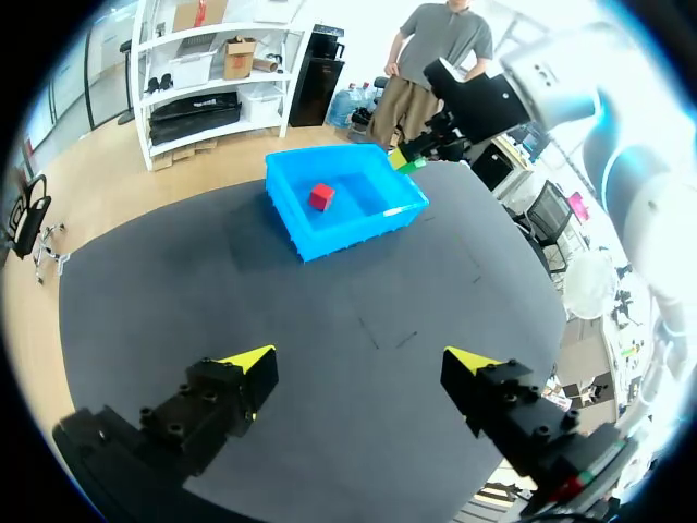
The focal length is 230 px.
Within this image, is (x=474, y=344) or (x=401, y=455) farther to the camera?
(x=474, y=344)

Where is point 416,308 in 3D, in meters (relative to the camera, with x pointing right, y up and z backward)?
(0.088, -0.064, -0.338)

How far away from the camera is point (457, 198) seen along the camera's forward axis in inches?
21.94

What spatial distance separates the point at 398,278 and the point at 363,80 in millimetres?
2208

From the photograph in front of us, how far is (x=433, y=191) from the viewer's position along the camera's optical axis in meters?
0.53

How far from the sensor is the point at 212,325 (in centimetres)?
22.8

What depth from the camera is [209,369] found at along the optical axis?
6.6 cm

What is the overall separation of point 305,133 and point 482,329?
6.263 feet

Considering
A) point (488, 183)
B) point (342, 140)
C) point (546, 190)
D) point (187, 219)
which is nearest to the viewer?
point (187, 219)

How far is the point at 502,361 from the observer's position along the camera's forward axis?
0.35m

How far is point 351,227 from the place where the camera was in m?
0.28

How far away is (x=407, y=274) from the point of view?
1.196 feet

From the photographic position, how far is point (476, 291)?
0.41 meters

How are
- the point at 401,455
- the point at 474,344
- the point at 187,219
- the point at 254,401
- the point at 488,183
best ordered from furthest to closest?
the point at 488,183 → the point at 474,344 → the point at 187,219 → the point at 401,455 → the point at 254,401

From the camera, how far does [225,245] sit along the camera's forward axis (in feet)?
0.93

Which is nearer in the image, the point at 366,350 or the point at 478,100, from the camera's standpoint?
the point at 478,100

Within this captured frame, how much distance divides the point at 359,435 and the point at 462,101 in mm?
386

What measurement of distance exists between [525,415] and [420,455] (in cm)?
27.9

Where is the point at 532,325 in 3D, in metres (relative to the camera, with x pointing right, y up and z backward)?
(0.422, -0.143, -0.429)

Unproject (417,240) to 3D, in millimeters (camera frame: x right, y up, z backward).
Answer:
(108, 49, -412)

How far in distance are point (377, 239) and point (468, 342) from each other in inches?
9.28

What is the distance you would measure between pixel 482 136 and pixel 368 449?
0.38 m

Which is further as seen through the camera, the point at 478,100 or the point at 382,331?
the point at 382,331
